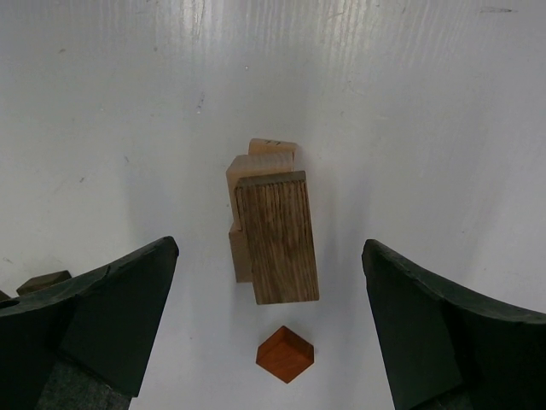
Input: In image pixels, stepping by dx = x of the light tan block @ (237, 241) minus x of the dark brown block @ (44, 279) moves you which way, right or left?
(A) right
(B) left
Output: A
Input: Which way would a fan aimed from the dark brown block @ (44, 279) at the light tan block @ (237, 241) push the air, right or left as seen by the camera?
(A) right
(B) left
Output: A
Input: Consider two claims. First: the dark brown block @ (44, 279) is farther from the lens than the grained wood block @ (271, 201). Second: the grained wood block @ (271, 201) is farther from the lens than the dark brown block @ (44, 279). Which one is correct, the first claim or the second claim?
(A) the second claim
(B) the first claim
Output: B
